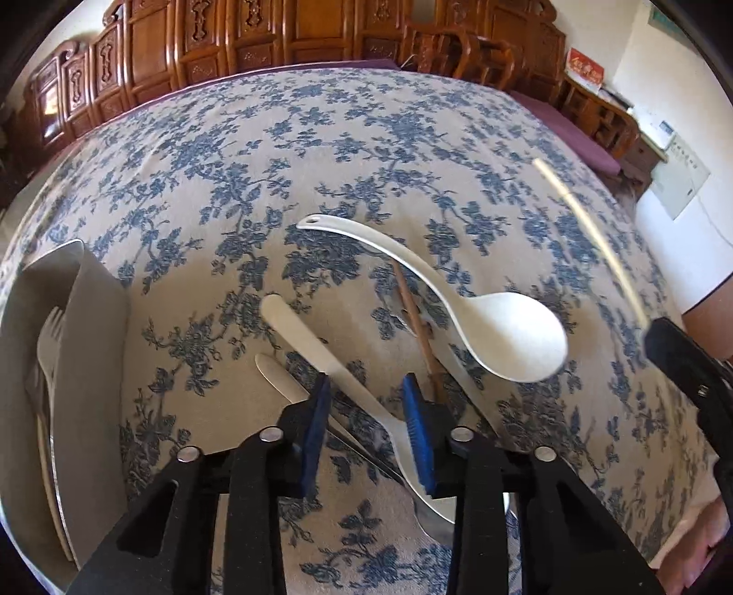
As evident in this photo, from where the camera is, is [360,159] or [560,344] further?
[360,159]

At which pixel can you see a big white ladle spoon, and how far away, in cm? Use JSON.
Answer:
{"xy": [504, 334], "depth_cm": 14.1}

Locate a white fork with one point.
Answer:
(48, 339)

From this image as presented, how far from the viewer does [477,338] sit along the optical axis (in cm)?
13.8

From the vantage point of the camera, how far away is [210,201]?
0.184 m

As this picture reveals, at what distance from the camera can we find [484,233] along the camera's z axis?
7.47 inches

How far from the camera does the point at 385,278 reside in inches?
6.40

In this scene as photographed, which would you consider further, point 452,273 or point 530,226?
point 530,226

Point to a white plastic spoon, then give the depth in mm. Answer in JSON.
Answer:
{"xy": [321, 348], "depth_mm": 139}

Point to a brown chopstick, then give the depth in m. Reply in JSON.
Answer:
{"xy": [415, 325], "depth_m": 0.150}

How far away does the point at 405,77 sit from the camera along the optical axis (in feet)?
1.244

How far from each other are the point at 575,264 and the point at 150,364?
0.316 meters

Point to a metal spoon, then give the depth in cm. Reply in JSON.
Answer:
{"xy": [435, 517], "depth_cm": 10.4}

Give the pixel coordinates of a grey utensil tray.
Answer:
(87, 321)

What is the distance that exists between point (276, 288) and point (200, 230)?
0.269 feet

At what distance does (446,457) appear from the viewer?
2.76 inches

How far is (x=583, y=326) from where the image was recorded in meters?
0.162

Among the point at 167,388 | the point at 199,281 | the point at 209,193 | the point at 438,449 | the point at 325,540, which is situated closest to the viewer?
the point at 438,449

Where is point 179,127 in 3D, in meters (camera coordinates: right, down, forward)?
(-0.251, -0.248, 0.254)

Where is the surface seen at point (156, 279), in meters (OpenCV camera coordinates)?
(-0.140, -0.021, 0.149)

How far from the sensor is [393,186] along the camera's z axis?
203 mm

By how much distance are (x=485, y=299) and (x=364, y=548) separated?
14.5 centimetres

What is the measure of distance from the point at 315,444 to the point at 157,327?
4.92 inches
